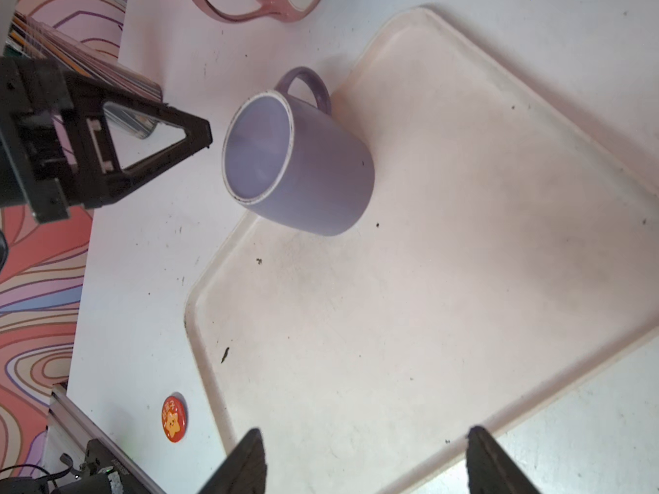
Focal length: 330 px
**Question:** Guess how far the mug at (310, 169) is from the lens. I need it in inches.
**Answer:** 8.5 inches or so.

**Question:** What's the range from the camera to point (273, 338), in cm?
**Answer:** About 31.9 centimeters.

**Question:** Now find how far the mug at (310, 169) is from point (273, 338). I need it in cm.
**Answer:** I'd say 16.9 centimeters.

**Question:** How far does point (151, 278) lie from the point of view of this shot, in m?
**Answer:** Looks like 0.483 meters.

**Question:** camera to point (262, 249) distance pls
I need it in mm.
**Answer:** Estimated at 343 millimeters.

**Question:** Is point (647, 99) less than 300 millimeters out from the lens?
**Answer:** Yes.

